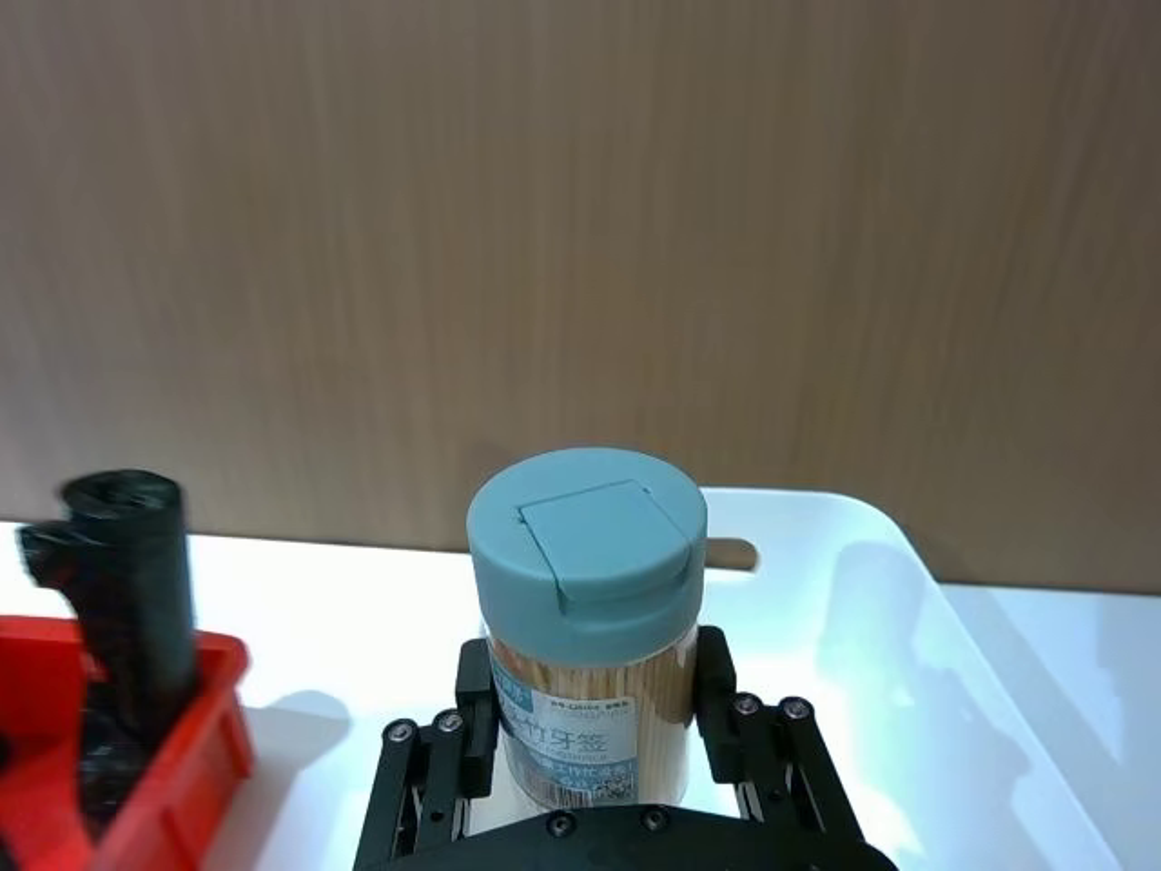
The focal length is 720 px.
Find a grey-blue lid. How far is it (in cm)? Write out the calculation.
Position in the image: (586, 536)
Endpoints: (472, 557), (702, 557)
Apparent size = 702 − 472 = 230 px
Actual size ≈ 4.0 cm
Depth = focal length × actual size / apparent size = 720 × 4.0 / 230 = 12.5 cm
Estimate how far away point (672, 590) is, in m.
0.12
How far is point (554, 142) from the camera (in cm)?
36.2
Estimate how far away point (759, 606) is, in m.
0.39
